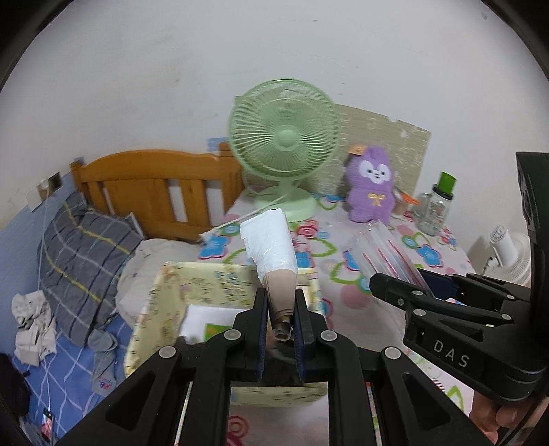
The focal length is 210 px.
How far does the camera sit from pixel (131, 357), in millimetres?
=> 144
How far does the camera sit from pixel (304, 159), in millimetres?
=> 381
How far does the camera sit from pixel (237, 408), in millimetres?
=> 192
How far does the camera sit from pixel (166, 103), in millimetres?
=> 506
How far does the camera sit from pixel (419, 92), in millimetres?
=> 384
How far does the camera sit from pixel (419, 185), in millimetres?
=> 560
Distance of pixel (213, 249) from the lens, in millimetres?
=> 417
Length of the straight line joining pixel (419, 92) and pixel (213, 249), in millimetres?
=> 691
